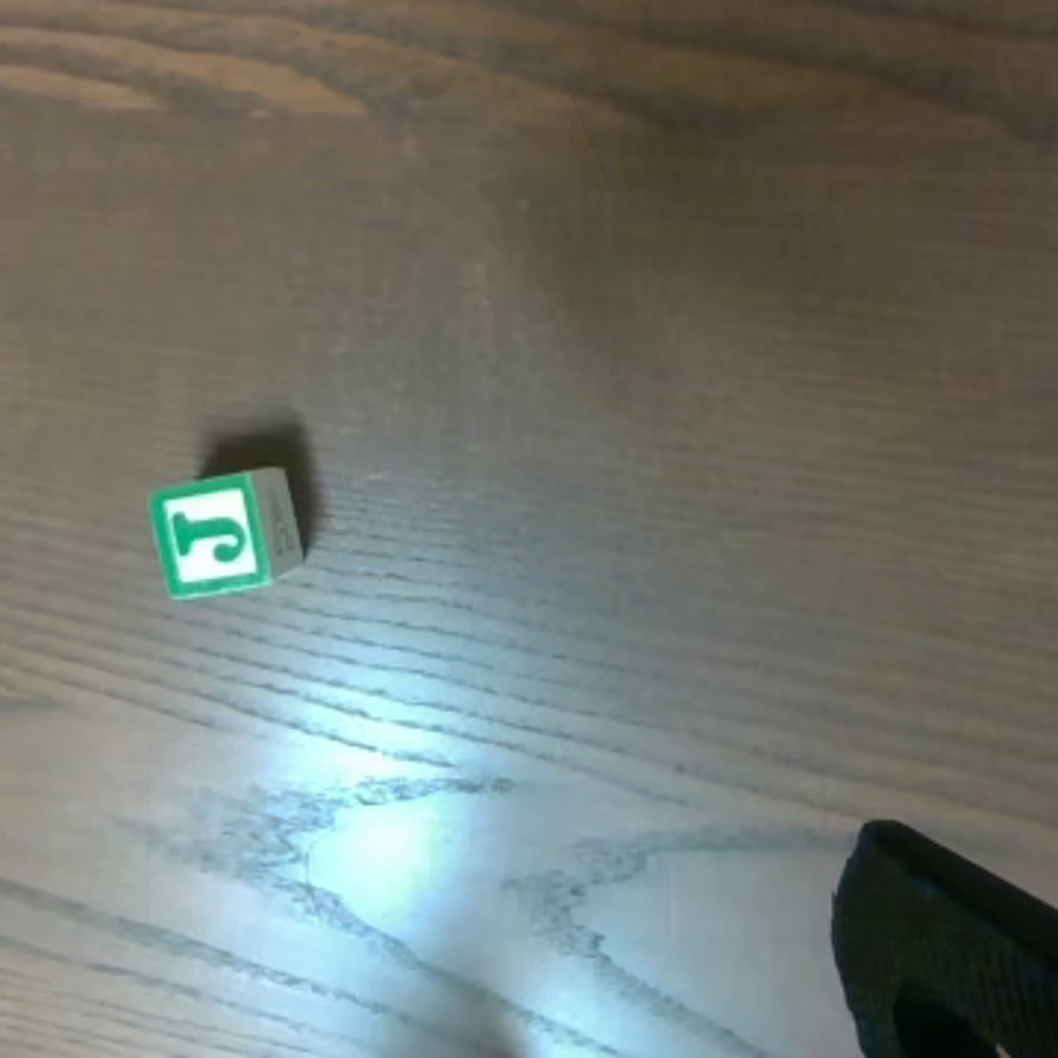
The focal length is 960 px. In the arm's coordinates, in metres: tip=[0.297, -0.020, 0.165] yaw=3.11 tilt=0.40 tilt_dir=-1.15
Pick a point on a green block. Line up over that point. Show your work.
Green block: pixel (227, 542)
Going straight down, the gripper lands at: (499, 594)
Gap right in the picture: about -0.068 m
Gap up in the picture: about 0.016 m
Picture right, in the arm's axes = (cos(yaw), sin(yaw)) = (cos(3.11), sin(3.11)) = (-1.000, 0.032)
Picture up, in the arm's axes = (-sin(yaw), cos(yaw)) = (-0.032, -1.000)
Move = gap right * picture right + gap up * picture up = -0.068 * (-1.000, 0.032) + 0.016 * (-0.032, -1.000) = (0.067, -0.018) m
Goal = tip + move = (0.297, -0.020) + (0.067, -0.018) = (0.364, -0.038) m
Length of the move = sqrt(0.067^2 + (-0.018)^2) = 0.069 m
Lined up before the move (within 0.02 m)? 0.069 >= 0.02, so no
